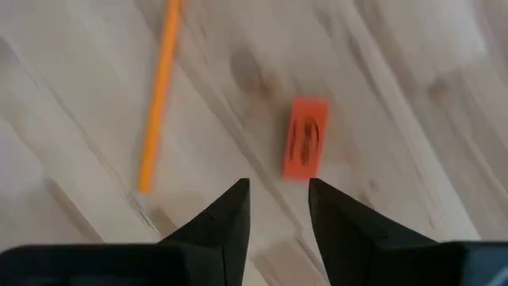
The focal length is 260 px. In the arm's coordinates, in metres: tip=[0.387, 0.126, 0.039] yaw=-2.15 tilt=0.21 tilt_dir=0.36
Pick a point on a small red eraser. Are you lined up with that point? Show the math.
Small red eraser: pixel (305, 148)
Going straight down, the gripper lands at: (288, 162)
Error right in the image: about 0.009 m
Error up in the image: about 0.008 m
Image right, in the arm's axes = (cos(yaw), sin(yaw)) = (cos(-2.15), sin(-2.15)) = (-0.547, -0.837)
Image up, in the arm's axes = (-sin(yaw), cos(yaw)) = (0.837, -0.547)
Move = error right * image right + error up * image up = 0.009 * (-0.547, -0.837) + 0.008 * (0.837, -0.547) = (0.002, -0.012) m
Target = tip + move = (0.387, 0.126) + (0.002, -0.012) = (0.389, 0.114) m
Distance to move = sqrt(0.002^2 + (-0.012)^2) = 0.012 m
Lined up (within 0.02 m)? 0.012 < 0.02, so yes
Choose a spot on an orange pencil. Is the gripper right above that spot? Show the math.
Orange pencil: pixel (159, 103)
Going straight down, the gripper lands at: (288, 162)
Error right in the image: about -0.077 m
Error up in the image: about 0.031 m
Image right, in the arm's axes = (cos(yaw), sin(yaw)) = (cos(-2.15), sin(-2.15)) = (-0.547, -0.837)
Image up, in the arm's axes = (-sin(yaw), cos(yaw)) = (0.837, -0.547)
Move = error right * image right + error up * image up = -0.077 * (-0.547, -0.837) + 0.031 * (0.837, -0.547) = (0.068, 0.047) m
Target = tip + move = (0.387, 0.126) + (0.068, 0.047) = (0.455, 0.173) m
Distance to move = sqrt(0.068^2 + 0.047^2) = 0.083 m
Lined up (within 0.02 m)? 0.083 >= 0.02, so no
